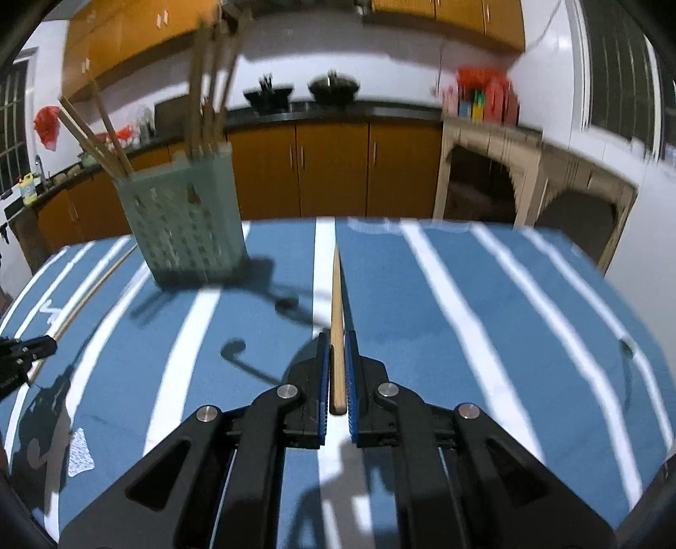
Query: Guess how far the spot at (x=260, y=178) is from the lens. A rough figure will do. Spell it out.
Result: One hundred thirty-one centimetres.
Query: need distance the stone side table @ (x=528, y=169) to the spot at (x=317, y=120)
A rough figure will do. Spell it out.
Result: Ninety-nine centimetres.
Query: How far is the spot at (x=271, y=149) away from the spot at (x=260, y=178)? A rough figure will do. Spell it out.
Result: Seventeen centimetres.
Query: Depth comparison between the spot at (x=317, y=120) and the stone side table @ (x=528, y=169): which is farther?
Result: The spot at (x=317, y=120).
Query: Which one is deeper in the image, the spot at (x=518, y=337) or the spot at (x=238, y=229)?
Result: The spot at (x=238, y=229).
Query: What distance separates the spot at (x=271, y=149) from the camera? A rough figure will do. Spell it out.
Result: One hundred twenty-two centimetres.
Query: I want to know how far the spot at (x=179, y=291) is from the camera. A rough figure will do. Spell it out.
Result: Twenty-seven centimetres.
